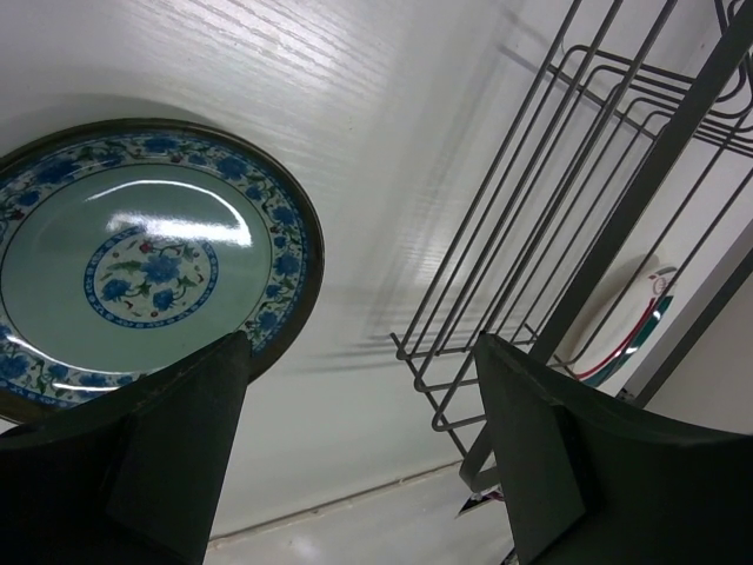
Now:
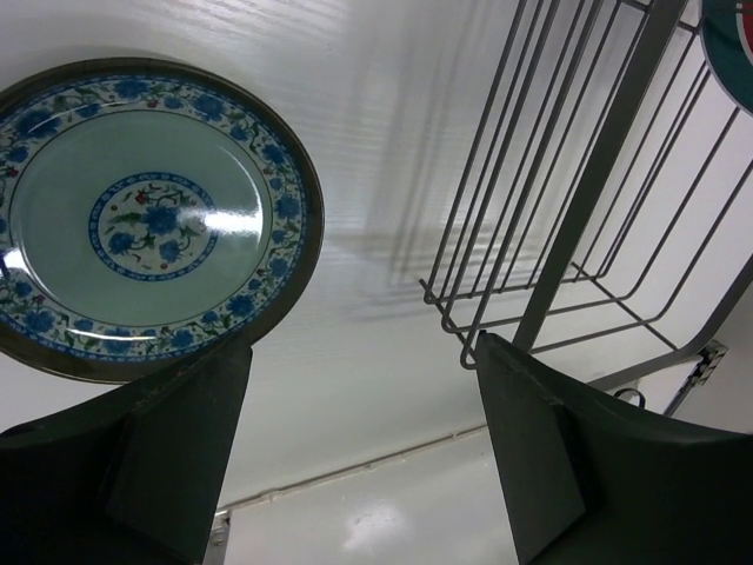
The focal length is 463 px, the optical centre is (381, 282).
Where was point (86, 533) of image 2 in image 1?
on the gripper
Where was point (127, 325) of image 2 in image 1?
[103, 371]
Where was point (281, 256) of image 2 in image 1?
[272, 310]
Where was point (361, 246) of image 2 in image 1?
[346, 302]
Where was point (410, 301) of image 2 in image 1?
[380, 353]
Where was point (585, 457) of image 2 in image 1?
on the gripper
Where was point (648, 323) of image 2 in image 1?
hidden
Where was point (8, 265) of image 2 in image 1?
out of view
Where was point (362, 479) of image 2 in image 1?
[308, 524]
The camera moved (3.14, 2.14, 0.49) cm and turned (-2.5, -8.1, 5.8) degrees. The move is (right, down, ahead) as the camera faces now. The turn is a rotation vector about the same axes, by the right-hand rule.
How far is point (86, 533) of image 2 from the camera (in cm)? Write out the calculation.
In image 1: it moves with the camera, so can't triangulate
Depth ≈ 6.8 cm
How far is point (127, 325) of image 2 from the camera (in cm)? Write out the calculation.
In image 1: (103, 371)
Lens distortion: small
Corrected for the turn = (103, 371) rotated by (2.5, 8.1, -5.8) degrees = (196, 367)
Shift in x = 196 − 127 = 69 px
Pixels from centre = 196 − 381 = -185 px
Depth = (focal length × move right − pixels from centre × move ahead) / shift = (463 × 3.14 − (-185) × 0.49) / 69 = (1453.82 − (-90.65)) / 69 = 1544.47 / 69 = 22.4 cm
